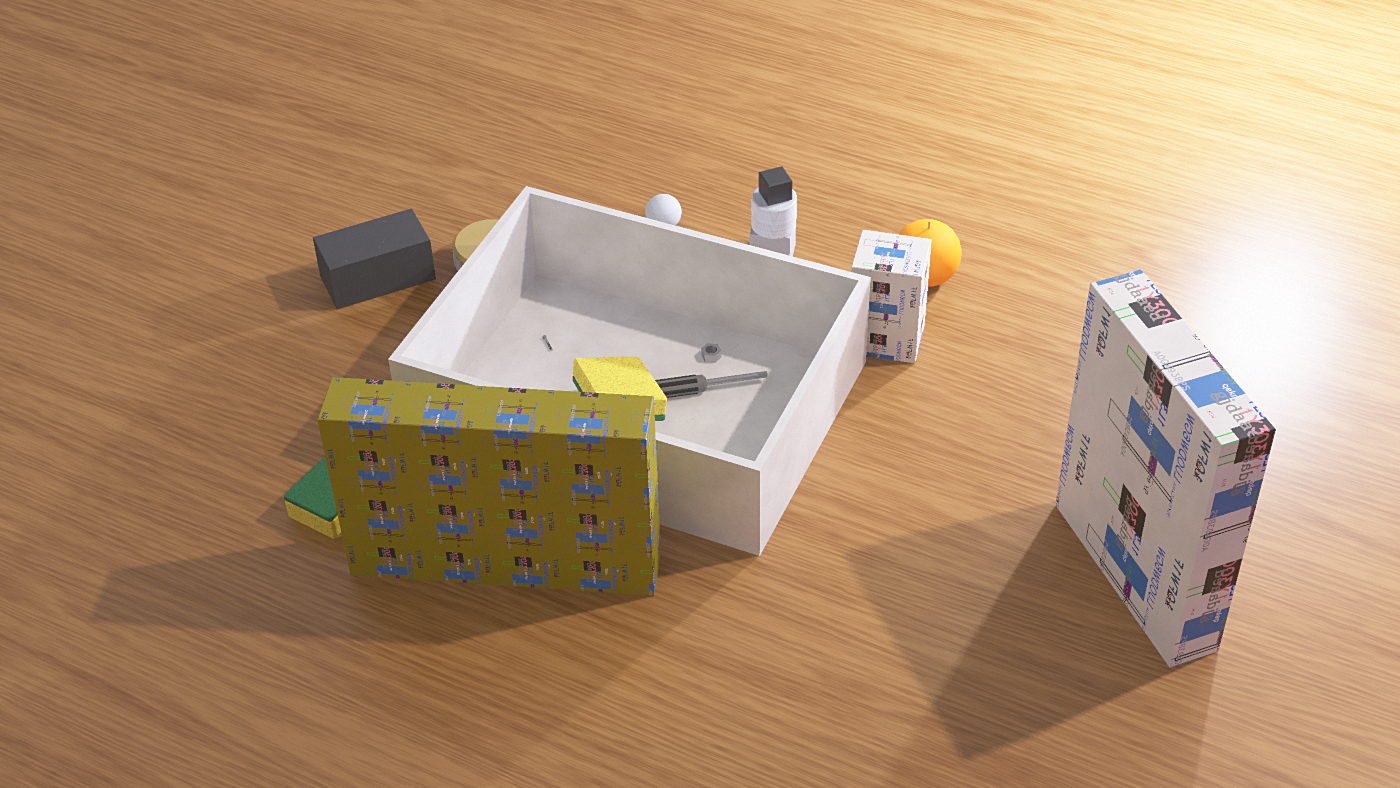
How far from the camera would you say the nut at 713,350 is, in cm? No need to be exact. 215 centimeters
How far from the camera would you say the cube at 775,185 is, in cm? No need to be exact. 218 centimeters
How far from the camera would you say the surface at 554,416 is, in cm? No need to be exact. 179 centimeters
